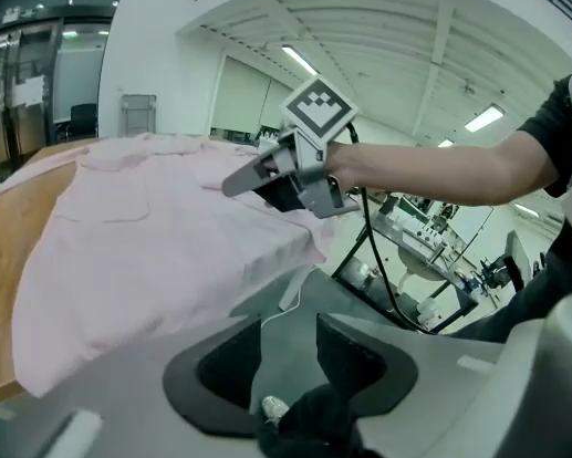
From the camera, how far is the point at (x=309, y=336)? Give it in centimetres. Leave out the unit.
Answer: 90.9
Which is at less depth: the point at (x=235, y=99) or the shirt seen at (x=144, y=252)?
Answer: shirt seen at (x=144, y=252)
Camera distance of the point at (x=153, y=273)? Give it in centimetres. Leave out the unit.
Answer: 14.3
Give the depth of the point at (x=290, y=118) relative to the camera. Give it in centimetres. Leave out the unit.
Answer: 15.8
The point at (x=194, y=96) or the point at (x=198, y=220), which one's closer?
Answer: point at (x=198, y=220)
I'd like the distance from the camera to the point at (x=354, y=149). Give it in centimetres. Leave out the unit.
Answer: 18.9
